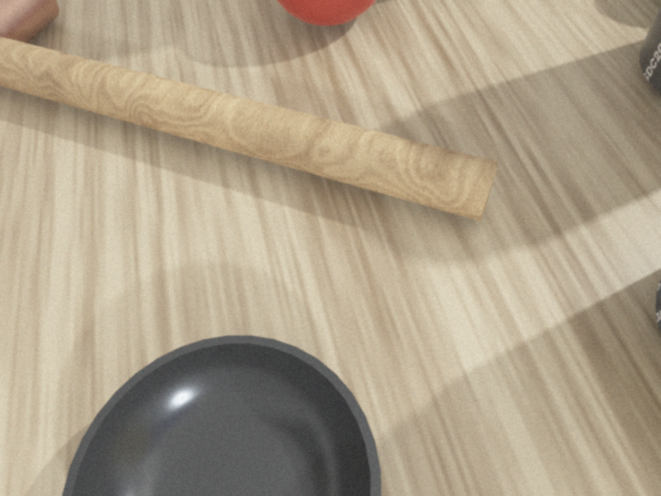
distance camera pixel (298, 207)
Measure in centimetres. Round it. Around 24 cm.
Please give distance of pixel (15, 196) from pixel (143, 83). Measure in centimetres. Round it. Around 8 cm.
Pixel (178, 442) is less than 40 cm from camera, true? Yes.
